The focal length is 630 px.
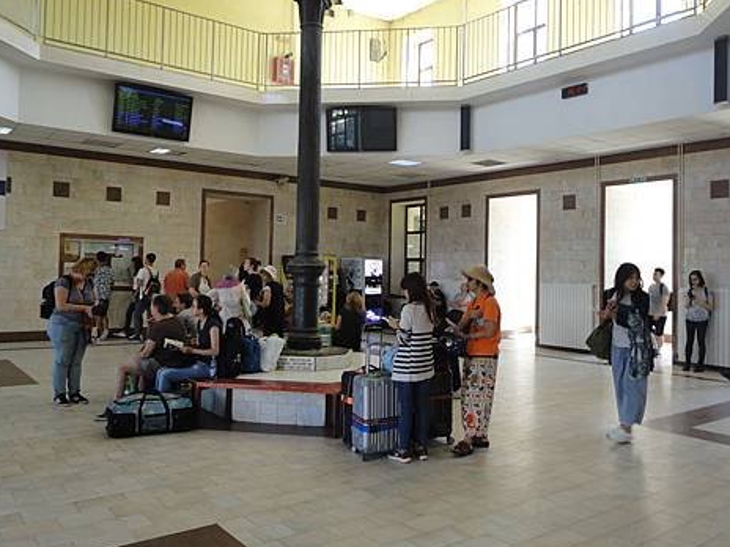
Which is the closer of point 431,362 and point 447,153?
point 431,362

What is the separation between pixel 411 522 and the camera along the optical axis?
3.70 m

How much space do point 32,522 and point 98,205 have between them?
9.94 m

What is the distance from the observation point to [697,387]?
27.3 feet

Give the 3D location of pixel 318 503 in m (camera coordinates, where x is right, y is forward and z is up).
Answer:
(-0.29, 3.99, -1.45)

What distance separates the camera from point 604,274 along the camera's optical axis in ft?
38.7

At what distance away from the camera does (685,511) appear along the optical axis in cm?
393

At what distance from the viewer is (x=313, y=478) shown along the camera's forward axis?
4469 mm

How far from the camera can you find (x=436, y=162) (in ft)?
41.5

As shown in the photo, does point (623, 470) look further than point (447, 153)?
No

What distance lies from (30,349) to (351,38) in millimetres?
10235

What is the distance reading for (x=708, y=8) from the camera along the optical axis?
294 inches

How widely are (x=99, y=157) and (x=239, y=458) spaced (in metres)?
9.43

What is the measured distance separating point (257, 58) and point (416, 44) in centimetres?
436

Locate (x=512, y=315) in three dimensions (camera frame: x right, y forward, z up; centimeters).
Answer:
(353, 1515, -100)

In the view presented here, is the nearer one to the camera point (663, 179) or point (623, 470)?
point (623, 470)

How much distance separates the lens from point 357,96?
11529 mm

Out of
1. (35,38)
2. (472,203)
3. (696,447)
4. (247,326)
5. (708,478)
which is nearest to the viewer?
(708,478)

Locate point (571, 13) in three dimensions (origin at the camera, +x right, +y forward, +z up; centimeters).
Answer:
(403, 1222, 508)

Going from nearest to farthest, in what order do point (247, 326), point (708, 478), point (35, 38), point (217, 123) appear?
1. point (708, 478)
2. point (247, 326)
3. point (35, 38)
4. point (217, 123)

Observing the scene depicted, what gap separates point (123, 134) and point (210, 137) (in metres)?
1.60

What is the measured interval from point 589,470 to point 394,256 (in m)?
12.3

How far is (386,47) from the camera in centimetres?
1646
